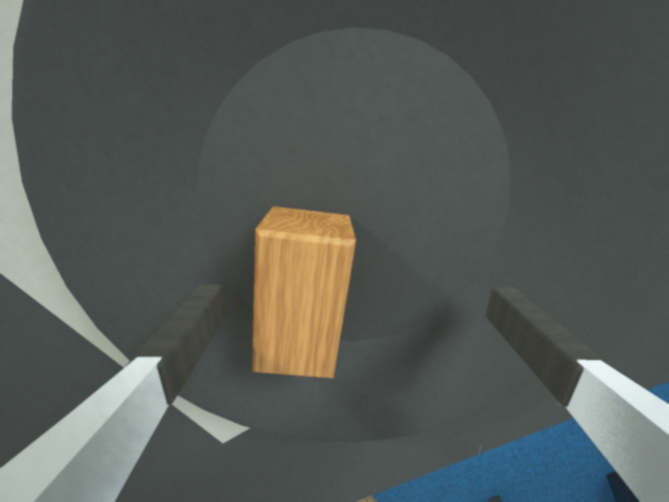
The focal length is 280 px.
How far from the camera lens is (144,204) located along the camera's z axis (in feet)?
0.328

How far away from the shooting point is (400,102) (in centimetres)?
9.5

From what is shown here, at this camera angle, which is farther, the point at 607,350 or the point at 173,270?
the point at 607,350

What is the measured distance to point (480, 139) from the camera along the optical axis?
3.95 inches

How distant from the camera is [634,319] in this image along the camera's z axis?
136mm

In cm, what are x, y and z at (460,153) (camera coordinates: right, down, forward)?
(4.5, -3.5, 10.2)

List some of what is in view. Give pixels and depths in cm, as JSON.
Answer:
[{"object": "plate", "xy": [368, 135], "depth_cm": 9.9}, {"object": "block", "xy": [300, 291], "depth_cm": 8.6}]

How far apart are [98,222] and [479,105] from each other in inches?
5.35

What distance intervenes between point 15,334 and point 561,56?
0.790 ft

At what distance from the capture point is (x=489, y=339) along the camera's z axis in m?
0.123

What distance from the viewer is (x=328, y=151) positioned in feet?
0.330

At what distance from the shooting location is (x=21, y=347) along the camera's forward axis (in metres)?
0.134

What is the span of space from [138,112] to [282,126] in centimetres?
4.4

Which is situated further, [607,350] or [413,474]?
[413,474]

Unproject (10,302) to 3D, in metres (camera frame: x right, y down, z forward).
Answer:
(-0.143, 0.023, 0.125)

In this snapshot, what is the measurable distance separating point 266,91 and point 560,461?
2.035m

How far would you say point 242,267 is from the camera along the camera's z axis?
0.116 m

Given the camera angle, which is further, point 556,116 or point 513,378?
point 513,378
